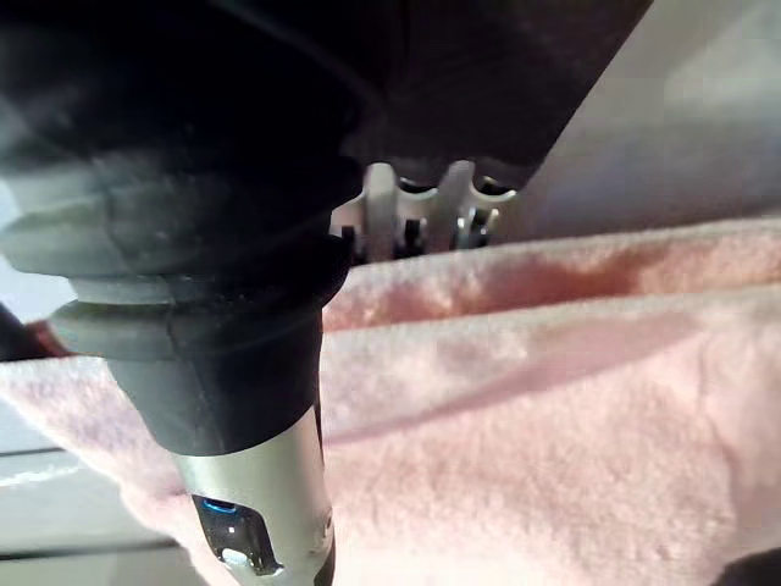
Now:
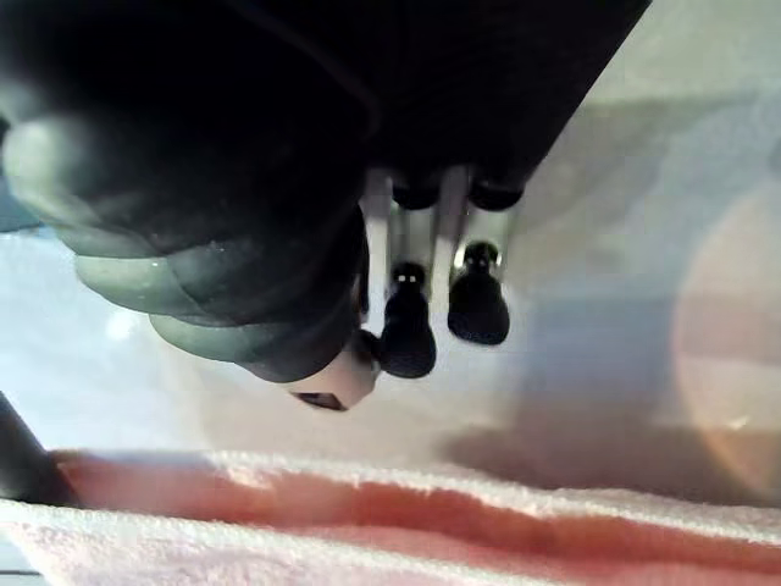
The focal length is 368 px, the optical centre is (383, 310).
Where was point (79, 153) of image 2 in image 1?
moved
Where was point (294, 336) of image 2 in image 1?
on the gripper
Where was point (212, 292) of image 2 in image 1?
on the gripper
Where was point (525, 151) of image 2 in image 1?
on the gripper
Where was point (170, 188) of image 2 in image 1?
on the gripper
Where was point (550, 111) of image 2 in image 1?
on the gripper
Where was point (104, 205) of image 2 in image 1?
on the gripper
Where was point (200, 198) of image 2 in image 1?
on the gripper
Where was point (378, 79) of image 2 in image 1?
on the gripper
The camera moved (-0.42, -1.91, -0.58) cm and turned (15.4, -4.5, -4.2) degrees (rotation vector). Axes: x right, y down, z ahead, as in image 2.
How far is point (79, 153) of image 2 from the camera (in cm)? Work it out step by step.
In image 1: it moved, so can't triangulate
Estimated depth: about 4.0 cm
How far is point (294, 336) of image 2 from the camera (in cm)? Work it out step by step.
In image 1: it moves with the camera, so can't triangulate
Estimated depth: about 7.4 cm
